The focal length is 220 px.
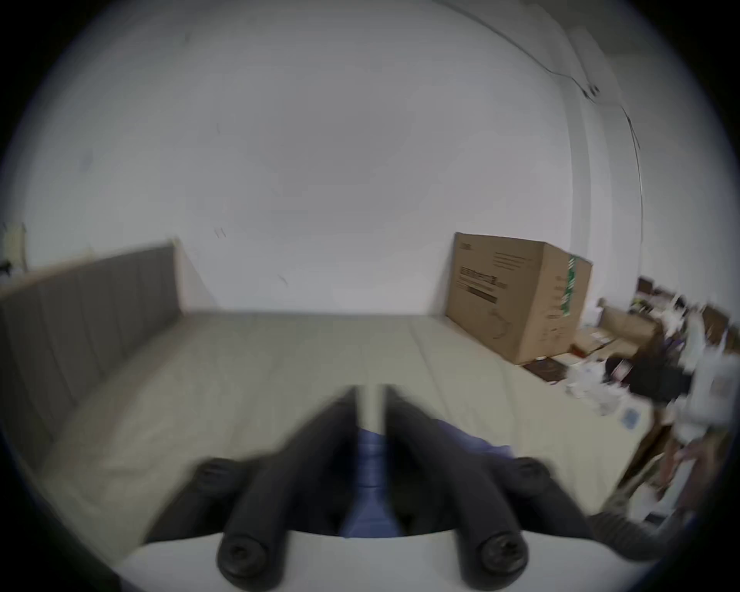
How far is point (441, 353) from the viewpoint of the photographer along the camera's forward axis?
0.83 meters

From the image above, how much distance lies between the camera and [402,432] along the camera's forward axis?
69mm

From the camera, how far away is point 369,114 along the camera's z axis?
2.964 ft

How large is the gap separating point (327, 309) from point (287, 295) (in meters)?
0.22

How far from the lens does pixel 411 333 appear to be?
1024 millimetres

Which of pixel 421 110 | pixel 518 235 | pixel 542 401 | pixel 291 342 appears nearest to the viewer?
pixel 542 401

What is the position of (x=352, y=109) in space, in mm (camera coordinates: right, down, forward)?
(-96, -989, 875)

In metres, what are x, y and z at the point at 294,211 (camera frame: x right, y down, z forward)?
(-0.367, -0.414, 0.969)

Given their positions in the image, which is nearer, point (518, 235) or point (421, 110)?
point (421, 110)

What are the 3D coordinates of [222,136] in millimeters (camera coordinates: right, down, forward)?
(-761, -827, 753)

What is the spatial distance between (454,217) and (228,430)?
4.491 ft

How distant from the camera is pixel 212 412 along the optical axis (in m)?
0.40

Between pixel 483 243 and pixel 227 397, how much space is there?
3.917ft

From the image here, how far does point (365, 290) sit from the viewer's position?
1.16 metres

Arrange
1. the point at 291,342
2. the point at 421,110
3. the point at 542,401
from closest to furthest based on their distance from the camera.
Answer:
the point at 542,401
the point at 291,342
the point at 421,110

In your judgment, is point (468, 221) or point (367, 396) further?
point (468, 221)

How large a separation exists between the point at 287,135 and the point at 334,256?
68.1 centimetres

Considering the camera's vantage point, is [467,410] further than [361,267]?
No

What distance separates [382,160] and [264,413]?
117.3cm

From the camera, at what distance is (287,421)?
431 mm

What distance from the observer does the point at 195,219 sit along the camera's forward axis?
0.84 meters

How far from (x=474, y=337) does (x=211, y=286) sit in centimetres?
137.8

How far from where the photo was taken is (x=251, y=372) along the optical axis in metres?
0.59
